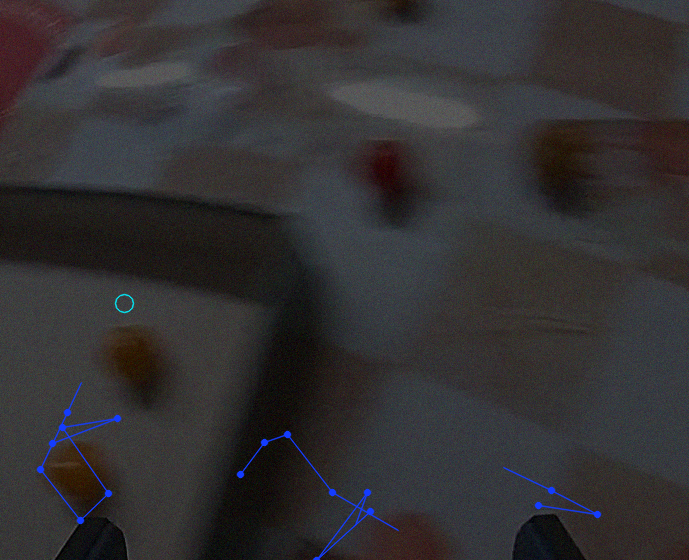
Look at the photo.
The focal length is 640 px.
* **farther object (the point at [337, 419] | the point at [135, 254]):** the point at [135, 254]
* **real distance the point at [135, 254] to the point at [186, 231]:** 3.2cm
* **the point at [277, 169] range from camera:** 25.6cm
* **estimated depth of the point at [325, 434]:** 20.7cm
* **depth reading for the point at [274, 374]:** 20.5cm
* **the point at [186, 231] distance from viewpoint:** 23.5cm
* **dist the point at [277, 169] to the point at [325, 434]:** 10.9cm
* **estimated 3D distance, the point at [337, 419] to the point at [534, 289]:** 7.9cm
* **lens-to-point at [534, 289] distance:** 21.0cm
